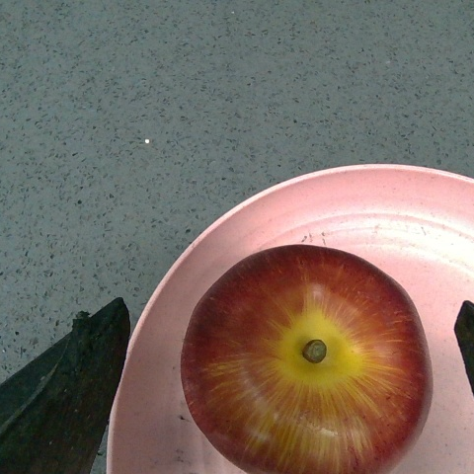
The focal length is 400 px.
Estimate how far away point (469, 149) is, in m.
0.23
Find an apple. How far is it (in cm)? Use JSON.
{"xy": [307, 369], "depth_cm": 10.2}
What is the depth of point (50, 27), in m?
0.28
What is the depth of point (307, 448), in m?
0.10
